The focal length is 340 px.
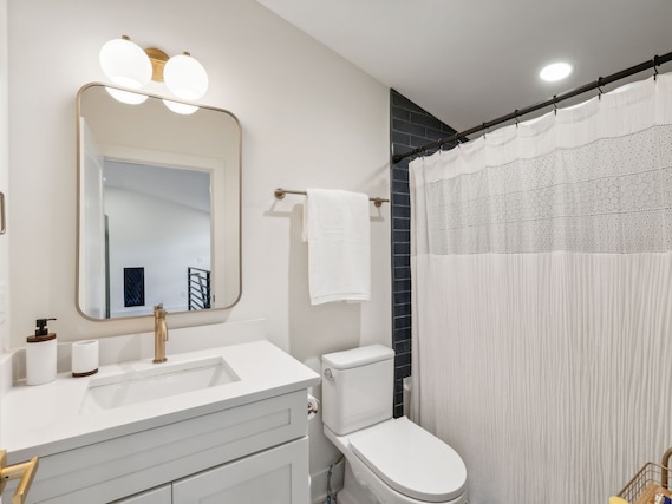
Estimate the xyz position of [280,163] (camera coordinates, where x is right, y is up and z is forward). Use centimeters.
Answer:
(-27, 43, 166)

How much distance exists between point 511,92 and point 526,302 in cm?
119

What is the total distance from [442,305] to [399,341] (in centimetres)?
41

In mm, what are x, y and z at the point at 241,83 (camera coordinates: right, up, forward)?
(-431, 773, 1561)

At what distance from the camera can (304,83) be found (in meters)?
1.73

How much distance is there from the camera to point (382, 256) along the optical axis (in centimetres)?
198

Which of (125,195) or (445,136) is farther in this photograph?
(445,136)

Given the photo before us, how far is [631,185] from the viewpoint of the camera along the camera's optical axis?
3.57ft

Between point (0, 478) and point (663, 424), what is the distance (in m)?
1.61

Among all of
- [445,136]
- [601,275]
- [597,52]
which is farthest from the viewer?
[445,136]

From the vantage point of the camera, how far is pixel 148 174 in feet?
4.51

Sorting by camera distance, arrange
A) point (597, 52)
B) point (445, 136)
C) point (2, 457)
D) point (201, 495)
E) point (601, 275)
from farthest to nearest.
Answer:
1. point (445, 136)
2. point (597, 52)
3. point (601, 275)
4. point (201, 495)
5. point (2, 457)

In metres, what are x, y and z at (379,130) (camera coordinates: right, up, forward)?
(0.26, 0.72, 1.99)

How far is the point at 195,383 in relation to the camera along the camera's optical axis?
4.22 feet

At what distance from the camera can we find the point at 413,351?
1989mm

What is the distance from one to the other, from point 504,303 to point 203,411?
1256mm

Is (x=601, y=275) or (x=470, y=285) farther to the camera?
(x=470, y=285)

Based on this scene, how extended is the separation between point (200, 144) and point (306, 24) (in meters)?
0.81

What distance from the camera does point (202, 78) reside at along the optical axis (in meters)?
1.37

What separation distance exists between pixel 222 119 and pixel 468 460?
2.00 meters

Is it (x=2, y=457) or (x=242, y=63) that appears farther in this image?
(x=242, y=63)

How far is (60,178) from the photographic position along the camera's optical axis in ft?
4.03

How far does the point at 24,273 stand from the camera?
1.17 metres
